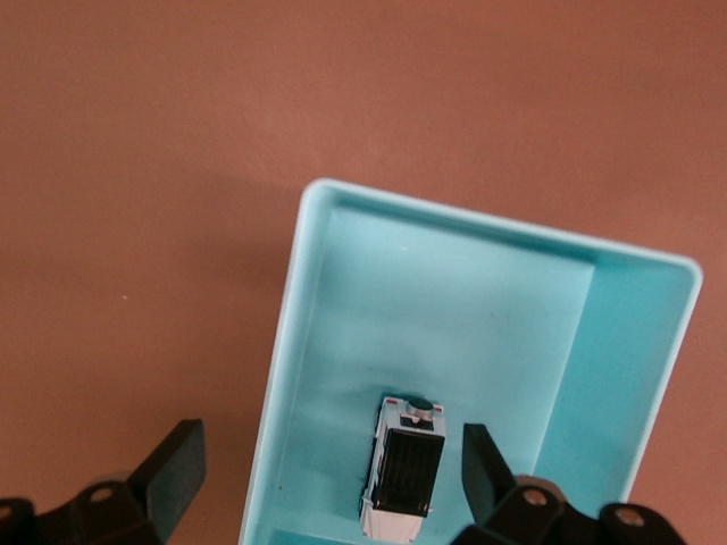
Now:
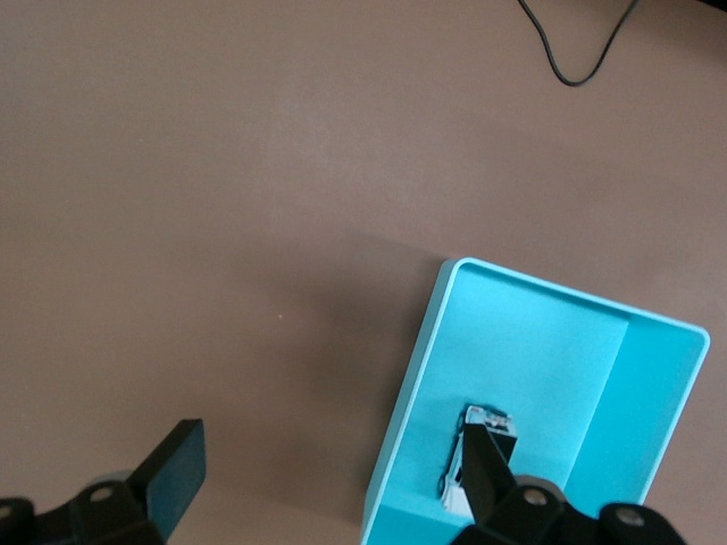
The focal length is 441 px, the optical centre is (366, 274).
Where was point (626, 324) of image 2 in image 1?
[590, 269]
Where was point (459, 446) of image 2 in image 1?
[376, 453]
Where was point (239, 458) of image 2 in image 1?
hidden
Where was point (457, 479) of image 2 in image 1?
[372, 498]
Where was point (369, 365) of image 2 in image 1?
[249, 352]
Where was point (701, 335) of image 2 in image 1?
[690, 270]
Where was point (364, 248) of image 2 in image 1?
[222, 194]
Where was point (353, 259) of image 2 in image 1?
[210, 211]
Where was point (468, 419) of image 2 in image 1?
[382, 415]
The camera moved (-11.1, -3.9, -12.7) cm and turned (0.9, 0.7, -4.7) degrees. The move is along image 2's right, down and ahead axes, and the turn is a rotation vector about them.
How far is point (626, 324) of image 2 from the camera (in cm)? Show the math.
In image 1: (590, 269)
Lens distortion: small
With the camera's turn undone = (590, 269) rotated by (-0.9, -0.7, 4.7) degrees = (583, 294)
Shift in x = 583 - 626 = -43 px
Pixels from centre = 583 - 366 = 217 px
Depth = (focal length · move right - pixels from centre · move ahead) / shift = (441 · (-11.1) - 217 · (-12.7)) / (-43) = (-4895.1 - (-2755.9)) / (-43) = -2139.2 / (-43) = 49.7 cm
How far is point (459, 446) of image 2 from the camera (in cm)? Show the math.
In image 1: (376, 453)
Lens distortion: small
With the camera's turn undone = (376, 453) rotated by (-0.9, -0.7, 4.7) degrees = (356, 461)
Shift in x = 356 - 459 = -103 px
Pixels from centre = 356 - 366 = -10 px
Depth = (focal length · move right - pixels from centre · move ahead) / shift = (441 · (-11.1) - (-10) · (-12.7)) / (-103) = (-4895.1 - 127) / (-103) = -5022.1 / (-103) = 48.8 cm
